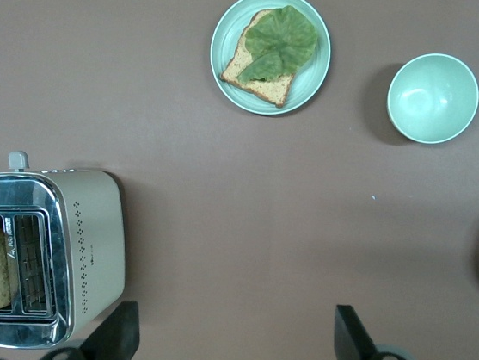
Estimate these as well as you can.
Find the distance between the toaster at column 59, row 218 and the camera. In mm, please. 449 millimetres
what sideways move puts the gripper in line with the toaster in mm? left by 259 millimetres
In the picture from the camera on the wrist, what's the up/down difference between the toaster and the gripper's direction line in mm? up by 8 millimetres
